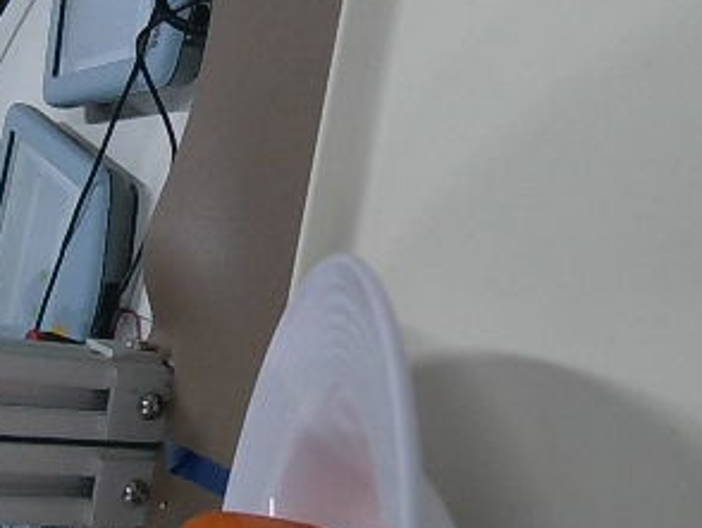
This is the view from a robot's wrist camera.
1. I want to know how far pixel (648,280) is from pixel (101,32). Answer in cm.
56.0 centimetres
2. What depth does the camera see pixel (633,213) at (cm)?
23.5 centimetres
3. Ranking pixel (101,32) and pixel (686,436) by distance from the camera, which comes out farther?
pixel (101,32)
